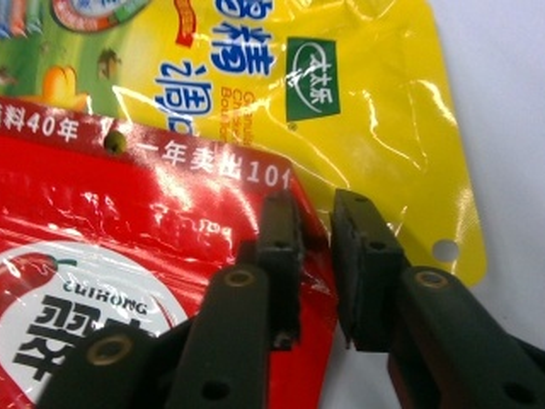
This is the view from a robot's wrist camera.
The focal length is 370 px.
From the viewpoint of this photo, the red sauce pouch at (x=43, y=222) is 12.3 centimetres away.
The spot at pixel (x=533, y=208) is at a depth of 11.8 centimetres.
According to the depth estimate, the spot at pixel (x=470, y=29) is 13.8 centimetres from the camera.
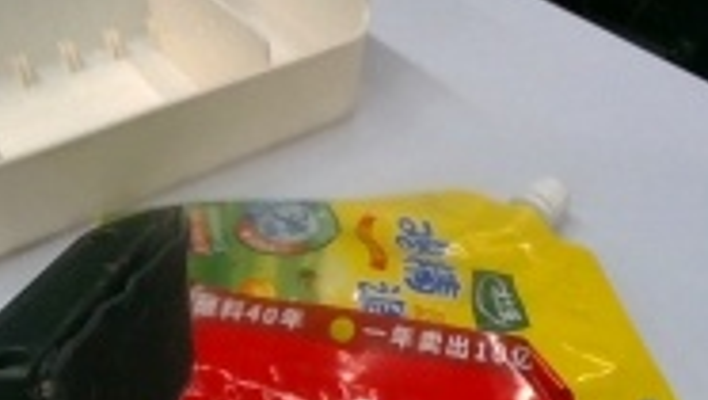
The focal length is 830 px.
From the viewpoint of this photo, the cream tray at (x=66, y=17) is 44.4 centimetres away.
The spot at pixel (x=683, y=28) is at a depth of 157.7 centimetres.
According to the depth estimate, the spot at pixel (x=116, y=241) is 8.1 centimetres from the camera.
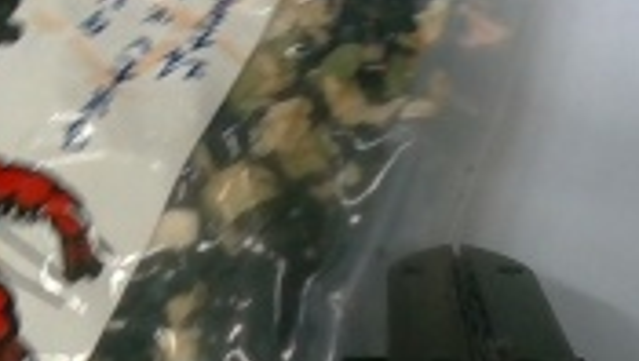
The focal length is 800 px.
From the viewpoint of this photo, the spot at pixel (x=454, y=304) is 9.0 centimetres away.
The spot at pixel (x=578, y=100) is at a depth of 12.6 centimetres.
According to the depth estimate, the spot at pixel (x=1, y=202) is 12.2 centimetres from the camera.
